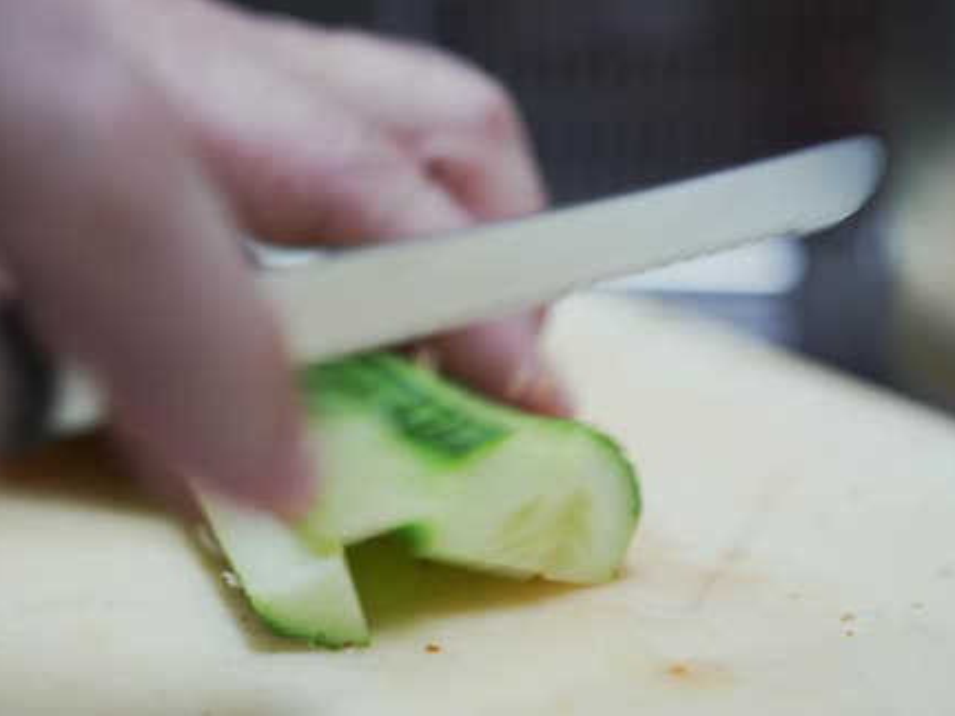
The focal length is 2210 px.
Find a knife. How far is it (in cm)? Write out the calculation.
Location: (493, 269)
Opposite edges: (14, 389), (878, 169)
Span in pixels = sqrt((878 - 14)^2 + (389 - 169)^2) = 892 px
Physical span ≈ 12.3 cm
Distance from the camera = focal length * physical span / span in pixels = 2210 * 12.3 / 892 = 30.5 cm
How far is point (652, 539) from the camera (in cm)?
42.4
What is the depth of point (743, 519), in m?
0.435
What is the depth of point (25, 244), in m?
0.240
